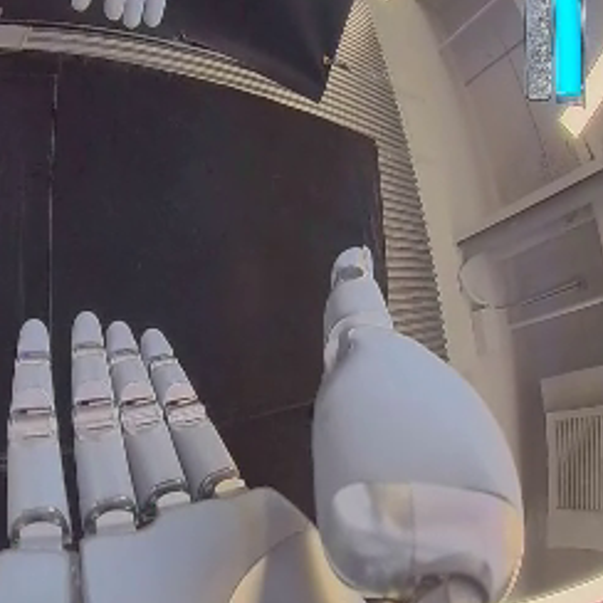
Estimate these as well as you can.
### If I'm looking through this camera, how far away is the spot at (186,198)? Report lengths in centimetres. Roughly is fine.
Somewhere near 78 centimetres.

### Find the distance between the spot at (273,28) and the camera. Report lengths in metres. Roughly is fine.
Depth: 0.86 metres.

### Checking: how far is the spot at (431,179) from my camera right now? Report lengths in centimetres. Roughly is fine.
About 171 centimetres.

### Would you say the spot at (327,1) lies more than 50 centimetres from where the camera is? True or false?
true

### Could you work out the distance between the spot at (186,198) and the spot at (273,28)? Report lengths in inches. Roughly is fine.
~20 inches

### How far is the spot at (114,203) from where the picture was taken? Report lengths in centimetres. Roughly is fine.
67 centimetres or so.

